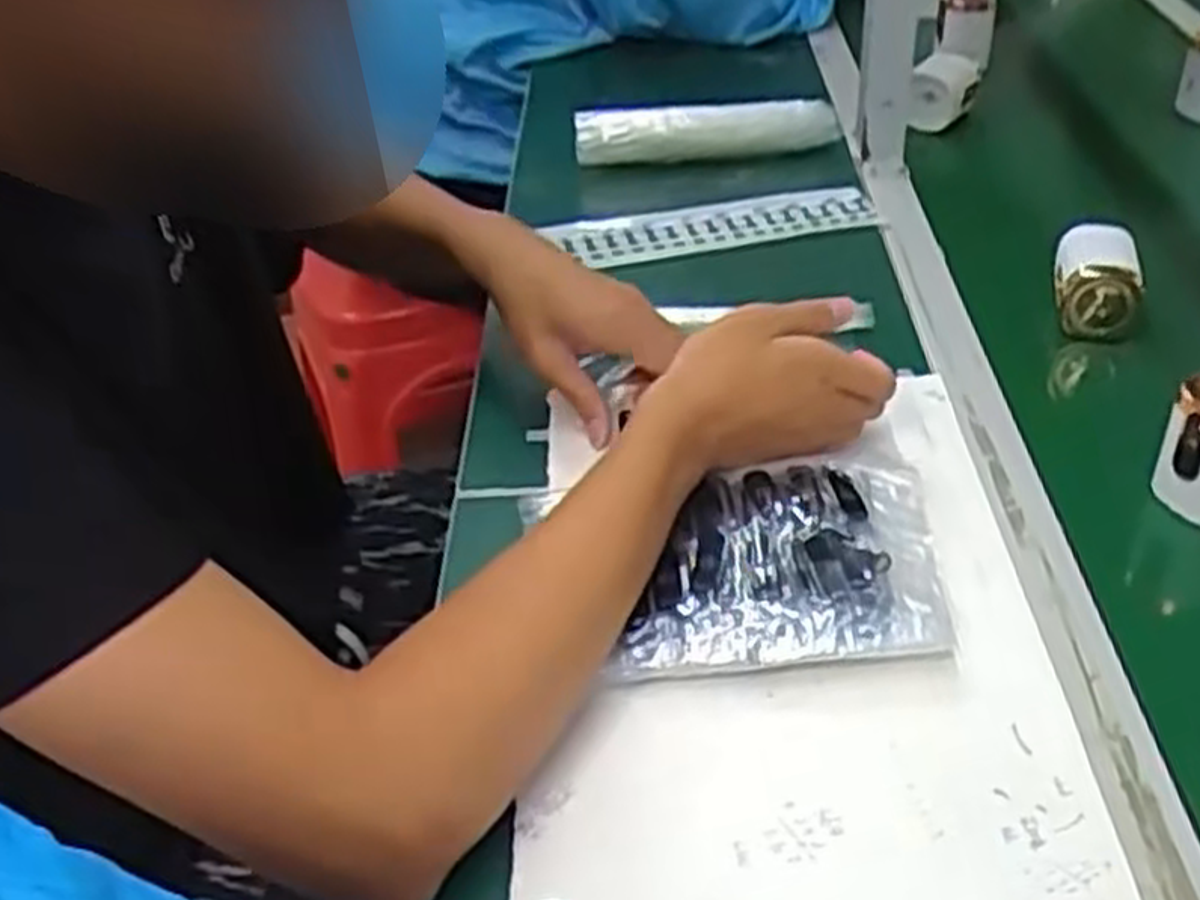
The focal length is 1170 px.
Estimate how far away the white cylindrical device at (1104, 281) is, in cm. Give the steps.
Edges: (1098, 222), (1098, 340)
Actual size ≈ 8.4 cm
Size in the image = 340 − 222 = 118 px
Depth = focal length × actual size ÷ size in the image = 1170 × 8.4 ÷ 118 = 83.3 cm
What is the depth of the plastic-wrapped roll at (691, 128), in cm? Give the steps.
Edges: (575, 140), (840, 125)
Actual size ≈ 23.1 cm
Size in the image = √((840 − 575)² + (140 − 125)²) = 265 px
Depth = focal length × actual size ÷ size in the image = 1170 × 23.1 ÷ 265 = 102.0 cm
